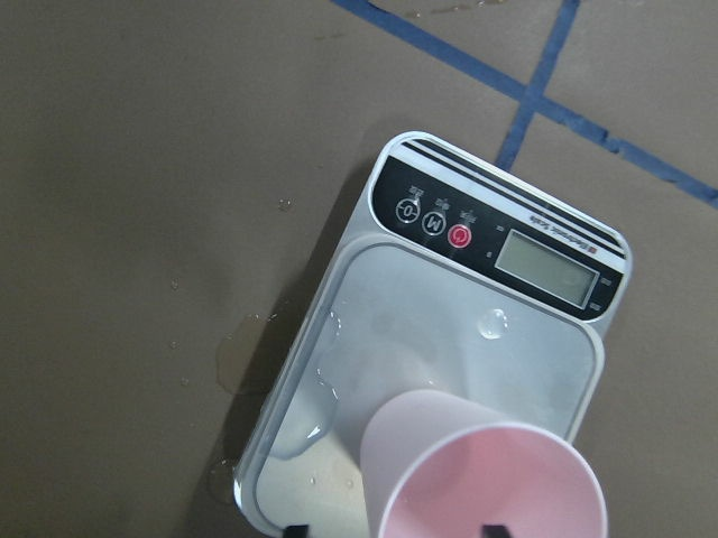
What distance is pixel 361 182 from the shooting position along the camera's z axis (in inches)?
10.65

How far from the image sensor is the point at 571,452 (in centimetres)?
19.3

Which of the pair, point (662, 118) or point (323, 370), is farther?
point (662, 118)

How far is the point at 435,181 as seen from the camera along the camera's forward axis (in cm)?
25.6

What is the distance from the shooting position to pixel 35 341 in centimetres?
24.7

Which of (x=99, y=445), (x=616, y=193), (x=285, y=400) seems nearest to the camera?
(x=285, y=400)

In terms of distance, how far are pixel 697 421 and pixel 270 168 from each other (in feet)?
0.950

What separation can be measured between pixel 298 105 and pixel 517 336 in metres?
0.158

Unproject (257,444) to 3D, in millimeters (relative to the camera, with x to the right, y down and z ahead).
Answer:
(-46, 77, 233)

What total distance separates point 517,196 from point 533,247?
2.7 cm

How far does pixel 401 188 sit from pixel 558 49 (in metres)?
0.124

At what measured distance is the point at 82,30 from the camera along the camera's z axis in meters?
0.246

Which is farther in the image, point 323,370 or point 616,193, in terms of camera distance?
point 616,193

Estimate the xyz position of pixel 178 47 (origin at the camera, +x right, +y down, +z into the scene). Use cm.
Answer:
(-8.8, -10.9, 25.3)

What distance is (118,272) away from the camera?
252 millimetres

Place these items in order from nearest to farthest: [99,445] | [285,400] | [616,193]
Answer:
[285,400] → [99,445] → [616,193]

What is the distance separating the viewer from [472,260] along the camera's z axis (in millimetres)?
260

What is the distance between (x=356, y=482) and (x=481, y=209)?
145 mm

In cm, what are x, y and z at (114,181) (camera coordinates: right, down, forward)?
(-11.7, -4.4, 25.0)

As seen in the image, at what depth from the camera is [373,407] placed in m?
0.243

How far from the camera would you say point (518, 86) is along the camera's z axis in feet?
0.925

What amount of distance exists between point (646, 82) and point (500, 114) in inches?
3.55

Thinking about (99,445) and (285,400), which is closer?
(285,400)
